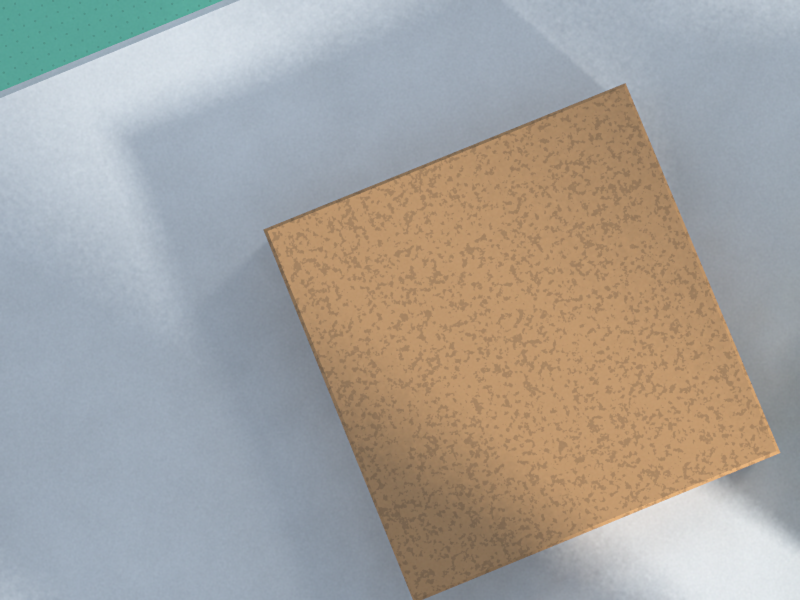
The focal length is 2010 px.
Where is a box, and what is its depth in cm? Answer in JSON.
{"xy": [520, 342], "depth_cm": 45.3}
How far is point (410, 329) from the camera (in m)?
0.453
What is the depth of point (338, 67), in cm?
47.9
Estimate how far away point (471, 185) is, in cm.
45.5
